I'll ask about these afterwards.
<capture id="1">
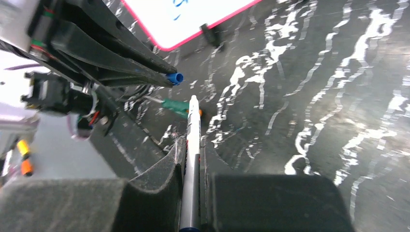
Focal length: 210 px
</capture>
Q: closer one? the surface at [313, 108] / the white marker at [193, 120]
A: the white marker at [193, 120]
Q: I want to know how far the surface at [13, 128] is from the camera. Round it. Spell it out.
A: sixty-six centimetres
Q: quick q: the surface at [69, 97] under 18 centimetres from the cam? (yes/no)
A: no
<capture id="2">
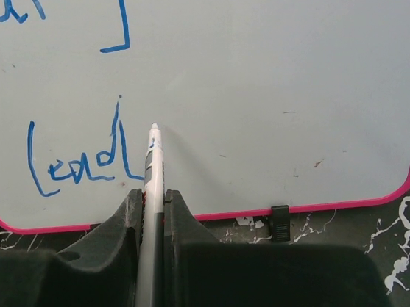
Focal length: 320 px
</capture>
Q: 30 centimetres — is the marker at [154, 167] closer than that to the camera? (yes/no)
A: yes
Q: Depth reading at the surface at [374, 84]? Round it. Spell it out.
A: twenty-one centimetres
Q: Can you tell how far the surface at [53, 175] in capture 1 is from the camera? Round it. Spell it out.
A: sixty centimetres
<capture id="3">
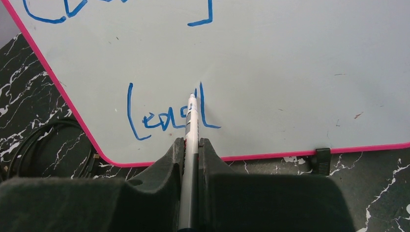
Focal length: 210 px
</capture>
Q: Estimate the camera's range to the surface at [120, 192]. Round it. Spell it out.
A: three centimetres
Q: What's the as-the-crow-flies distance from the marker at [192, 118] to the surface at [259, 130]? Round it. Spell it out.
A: eight centimetres
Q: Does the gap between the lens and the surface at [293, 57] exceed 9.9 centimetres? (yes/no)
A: yes
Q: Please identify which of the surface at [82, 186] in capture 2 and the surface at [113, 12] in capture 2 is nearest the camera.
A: the surface at [113, 12] in capture 2
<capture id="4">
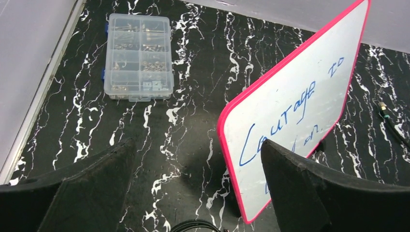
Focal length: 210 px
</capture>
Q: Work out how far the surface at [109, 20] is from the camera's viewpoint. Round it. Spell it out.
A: forty-seven centimetres
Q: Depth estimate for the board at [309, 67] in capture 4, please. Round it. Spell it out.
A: twenty-eight centimetres
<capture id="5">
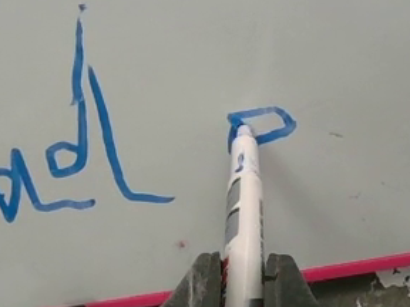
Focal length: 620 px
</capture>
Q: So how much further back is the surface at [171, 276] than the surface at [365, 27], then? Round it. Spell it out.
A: six centimetres
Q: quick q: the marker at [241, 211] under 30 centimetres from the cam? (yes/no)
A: yes
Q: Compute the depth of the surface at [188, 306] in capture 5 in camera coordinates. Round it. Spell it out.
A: eleven centimetres
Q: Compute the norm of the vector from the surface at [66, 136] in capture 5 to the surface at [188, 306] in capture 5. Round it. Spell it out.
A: eleven centimetres
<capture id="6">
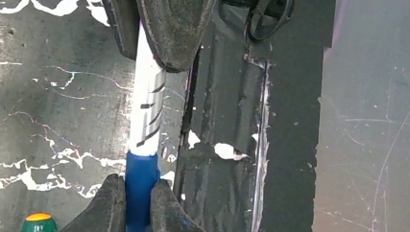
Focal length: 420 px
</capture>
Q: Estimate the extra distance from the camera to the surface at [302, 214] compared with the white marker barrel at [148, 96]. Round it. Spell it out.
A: twenty-three centimetres
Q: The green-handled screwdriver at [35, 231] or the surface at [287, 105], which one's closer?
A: the green-handled screwdriver at [35, 231]
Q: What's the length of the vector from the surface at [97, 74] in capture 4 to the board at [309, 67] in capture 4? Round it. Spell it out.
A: forty-one centimetres
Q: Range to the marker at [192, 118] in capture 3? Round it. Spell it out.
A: sixteen centimetres
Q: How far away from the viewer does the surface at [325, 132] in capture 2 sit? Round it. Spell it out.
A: twenty-three centimetres
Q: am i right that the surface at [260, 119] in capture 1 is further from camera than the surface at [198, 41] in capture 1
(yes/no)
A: no
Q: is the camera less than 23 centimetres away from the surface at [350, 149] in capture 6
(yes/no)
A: no
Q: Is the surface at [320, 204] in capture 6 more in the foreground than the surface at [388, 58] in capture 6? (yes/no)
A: yes
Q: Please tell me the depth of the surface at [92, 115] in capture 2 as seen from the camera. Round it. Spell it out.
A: twenty-two centimetres
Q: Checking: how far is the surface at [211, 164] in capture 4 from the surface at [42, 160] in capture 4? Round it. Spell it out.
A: thirty-one centimetres
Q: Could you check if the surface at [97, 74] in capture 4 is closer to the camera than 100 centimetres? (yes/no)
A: yes
